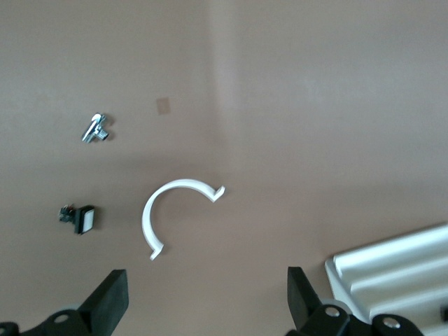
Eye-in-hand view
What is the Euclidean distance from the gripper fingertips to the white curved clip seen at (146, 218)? 394 mm
